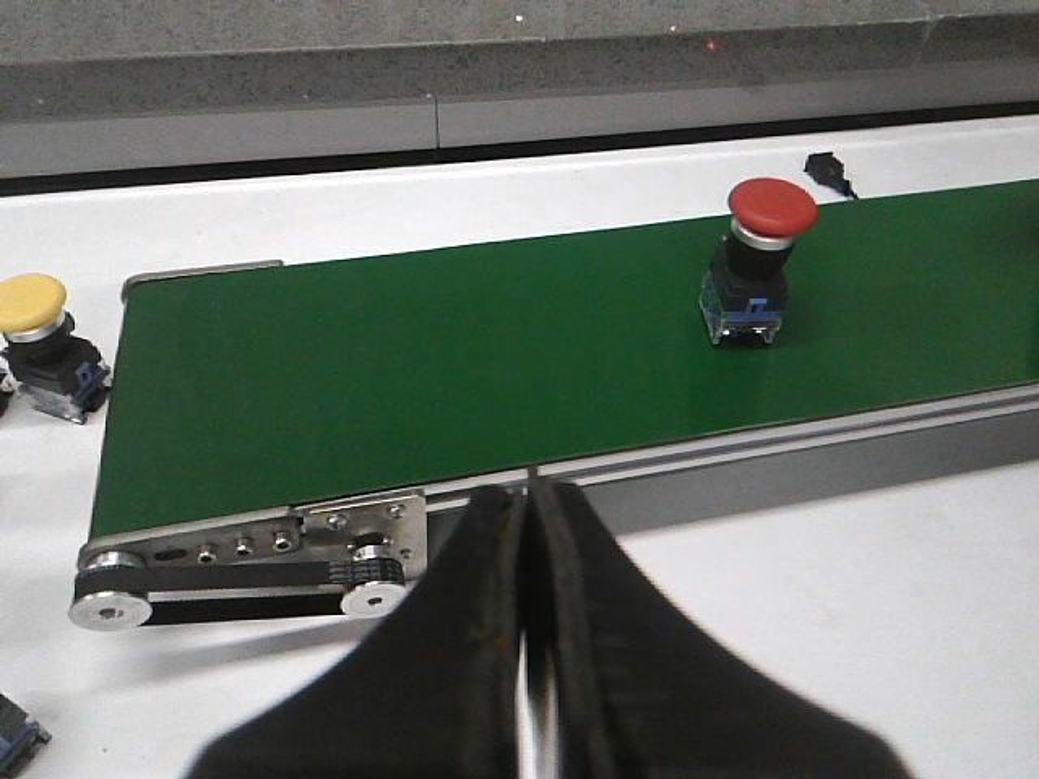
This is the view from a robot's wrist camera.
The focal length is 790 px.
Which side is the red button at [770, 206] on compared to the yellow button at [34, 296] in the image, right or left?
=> right
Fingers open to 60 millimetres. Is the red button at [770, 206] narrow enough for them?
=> Yes.
